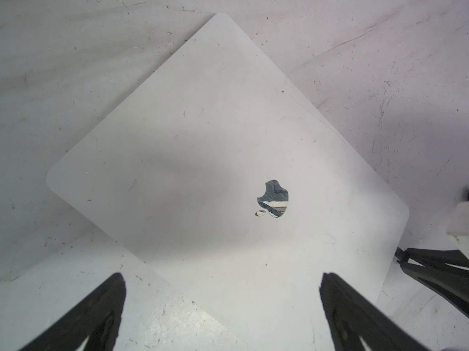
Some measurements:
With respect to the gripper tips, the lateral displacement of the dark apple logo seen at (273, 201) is 1.7 in to the right.
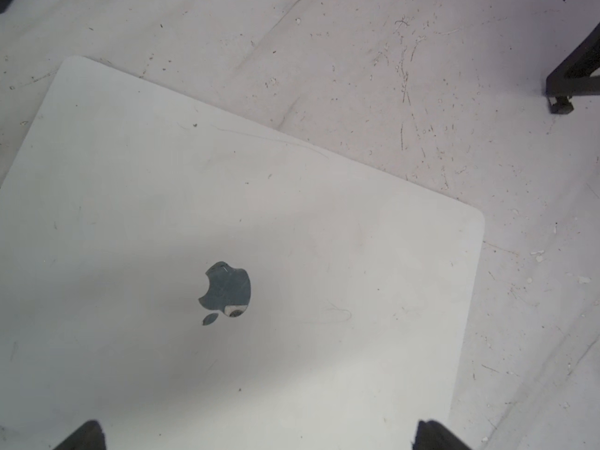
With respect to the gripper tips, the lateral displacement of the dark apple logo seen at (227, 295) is 0.9 in to the left.
